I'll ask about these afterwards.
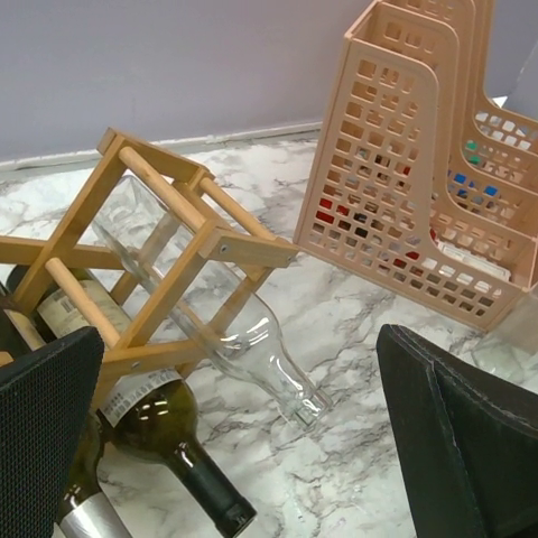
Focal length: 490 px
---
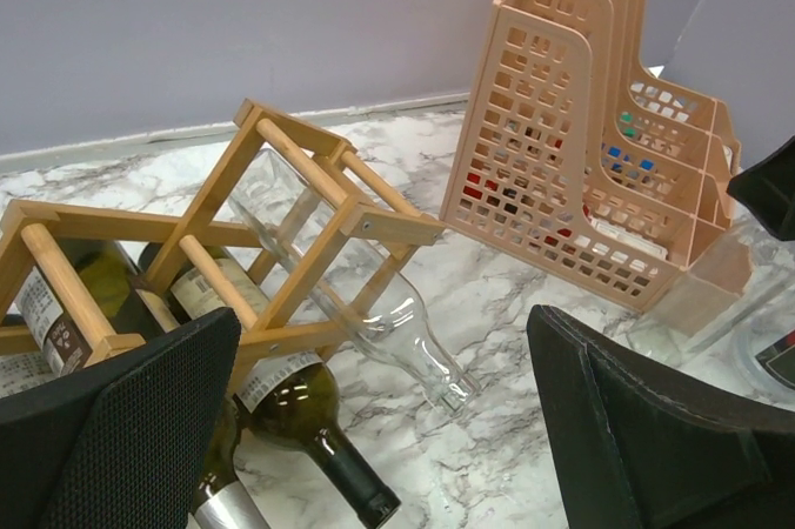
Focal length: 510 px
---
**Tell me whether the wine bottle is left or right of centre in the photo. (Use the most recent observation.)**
left

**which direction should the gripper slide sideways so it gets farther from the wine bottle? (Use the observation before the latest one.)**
right

